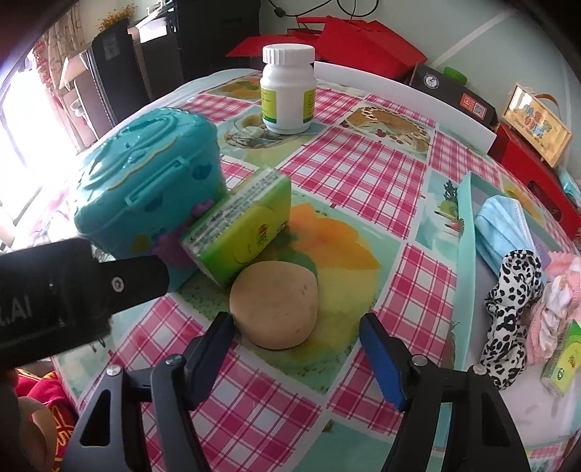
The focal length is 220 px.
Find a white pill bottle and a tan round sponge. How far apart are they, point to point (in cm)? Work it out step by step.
White pill bottle: at (287, 82), depth ≈ 16.6 cm
Tan round sponge: at (273, 295), depth ≈ 11.5 cm
Gap in the image plane ≈ 18.7 cm
Depth gap = 16.6 − 11.5 = 5.1 cm
Total distance = √(gap in the image plane² + depth gap²) = √(18.7² + 5.1²) = 19.4 cm
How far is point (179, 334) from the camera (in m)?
0.117
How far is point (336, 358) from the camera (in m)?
0.113
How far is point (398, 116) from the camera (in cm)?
26.2
